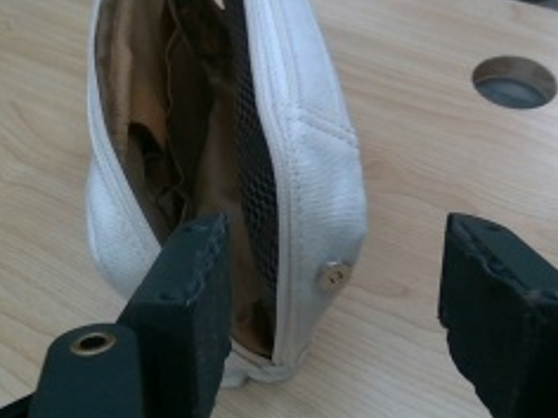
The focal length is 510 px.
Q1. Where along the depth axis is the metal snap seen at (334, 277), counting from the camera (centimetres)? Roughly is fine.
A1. The depth is 13 centimetres.

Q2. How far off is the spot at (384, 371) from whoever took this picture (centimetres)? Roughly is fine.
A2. Roughly 21 centimetres.

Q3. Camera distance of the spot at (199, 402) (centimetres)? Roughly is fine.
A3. It's roughly 7 centimetres from the lens.

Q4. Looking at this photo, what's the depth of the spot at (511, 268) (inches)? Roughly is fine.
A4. About 3 inches from the camera.

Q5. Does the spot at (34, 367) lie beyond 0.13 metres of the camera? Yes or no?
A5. Yes

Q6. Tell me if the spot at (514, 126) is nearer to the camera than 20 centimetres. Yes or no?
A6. No

